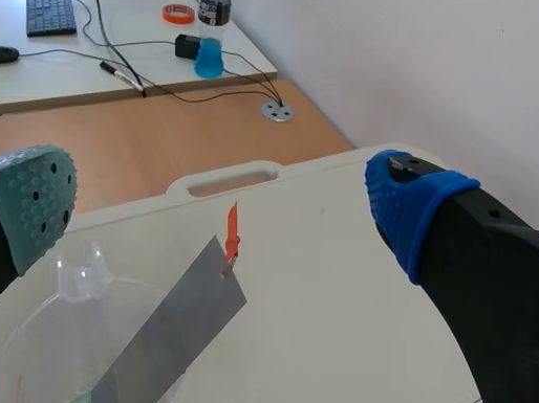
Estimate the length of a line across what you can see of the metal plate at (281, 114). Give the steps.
Actual size ≈ 6.9 cm
Opposite edges: (262, 107), (293, 116)
Apparent size = √((293 − 262)² + (116 − 107)²) = 32 px
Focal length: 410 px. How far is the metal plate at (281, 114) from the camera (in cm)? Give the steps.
Depth = focal length × actual size ÷ apparent size = 410 × 6.9 ÷ 32 = 88.4 cm
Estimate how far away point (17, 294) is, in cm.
30.5
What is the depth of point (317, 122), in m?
0.902
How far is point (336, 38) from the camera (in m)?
0.848
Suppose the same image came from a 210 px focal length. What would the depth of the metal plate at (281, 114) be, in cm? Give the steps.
Depth = focal length × actual size ÷ apparent size = 210 × 6.9 ÷ 32 = 45.3 cm
